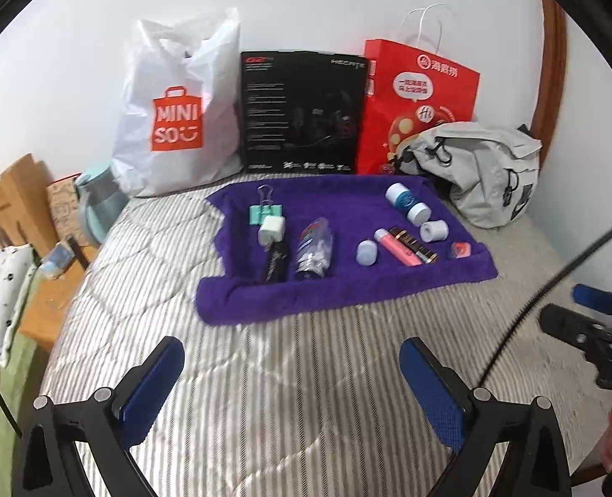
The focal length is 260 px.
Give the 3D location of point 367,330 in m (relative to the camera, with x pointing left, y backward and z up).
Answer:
(-0.063, -0.249, -0.082)

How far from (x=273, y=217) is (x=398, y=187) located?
8.30 inches

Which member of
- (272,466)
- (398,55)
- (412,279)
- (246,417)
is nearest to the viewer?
(272,466)

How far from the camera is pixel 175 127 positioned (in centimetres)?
32.4

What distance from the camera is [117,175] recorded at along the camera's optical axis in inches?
14.90

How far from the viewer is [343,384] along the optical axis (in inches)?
8.12

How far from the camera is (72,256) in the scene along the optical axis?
49.1 centimetres

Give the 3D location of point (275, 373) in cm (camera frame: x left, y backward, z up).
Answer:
(2.6, -21.1, -11.1)

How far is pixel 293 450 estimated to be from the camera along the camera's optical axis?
0.523ft

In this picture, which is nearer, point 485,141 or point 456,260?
point 456,260

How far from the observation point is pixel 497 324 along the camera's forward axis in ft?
0.830

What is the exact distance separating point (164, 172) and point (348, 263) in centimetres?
32.6

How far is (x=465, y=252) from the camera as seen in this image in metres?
0.300

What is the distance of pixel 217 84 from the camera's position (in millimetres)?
317

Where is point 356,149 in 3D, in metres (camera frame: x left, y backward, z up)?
(-0.096, -0.456, 0.186)

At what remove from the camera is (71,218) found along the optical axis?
504mm

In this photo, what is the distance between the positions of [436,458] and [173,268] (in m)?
0.357

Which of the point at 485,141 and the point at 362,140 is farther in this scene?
the point at 362,140

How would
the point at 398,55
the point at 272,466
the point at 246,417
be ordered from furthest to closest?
1. the point at 398,55
2. the point at 246,417
3. the point at 272,466

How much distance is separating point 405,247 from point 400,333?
11.9 centimetres

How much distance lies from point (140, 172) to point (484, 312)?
56.2 centimetres

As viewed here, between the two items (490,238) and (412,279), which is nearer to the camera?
(412,279)

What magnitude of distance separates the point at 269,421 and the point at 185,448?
79 millimetres
